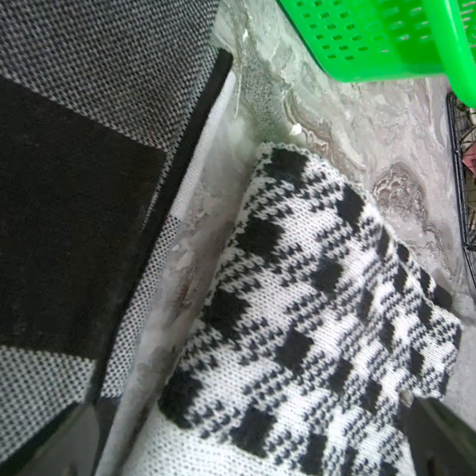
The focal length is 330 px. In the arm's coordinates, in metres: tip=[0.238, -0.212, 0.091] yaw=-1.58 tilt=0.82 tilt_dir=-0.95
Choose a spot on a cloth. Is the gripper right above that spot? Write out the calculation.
Cloth: pixel (327, 328)
Going straight down, the gripper lands at: (142, 335)
Offset right in the image ≈ 0.076 m
Offset up in the image ≈ -0.002 m
Image right, in the arm's axes = (cos(yaw), sin(yaw)) = (cos(-1.58), sin(-1.58)) = (-0.009, -1.000)
Image up, in the arm's axes = (-sin(yaw), cos(yaw)) = (1.000, -0.009)
Move = offset right × image right + offset up × image up = 0.076 × (-0.009, -1.000) + (-0.002) × (1.000, -0.009) = (-0.003, -0.076) m
New position = tip + move = (0.238, -0.212) + (-0.003, -0.076) = (0.235, -0.288) m
Distance to move = √((-0.003)² + (-0.076)²) = 0.076 m
Lined up (within 0.02 m)? 0.076 ≥ 0.02, so no
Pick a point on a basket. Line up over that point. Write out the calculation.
Basket: pixel (403, 0)
Going straight down, the gripper lands at: (142, 335)
Offset right in the image ≈ 0.090 m
Offset up in the image ≈ 0.143 m
Image right, in the arm's axes = (cos(yaw), sin(yaw)) = (cos(-1.58), sin(-1.58)) = (-0.009, -1.000)
Image up, in the arm's axes = (-sin(yaw), cos(yaw)) = (1.000, -0.009)
Move = offset right × image right + offset up × image up = 0.090 × (-0.009, -1.000) + 0.143 × (1.000, -0.009) = (0.142, -0.091) m
New position = tip + move = (0.238, -0.212) + (0.142, -0.091) = (0.380, -0.303) m
Distance to move = √(0.142² + (-0.091)²) = 0.169 m
Lined up before the move (within 0.02 m)? 0.169 ≥ 0.02, so no
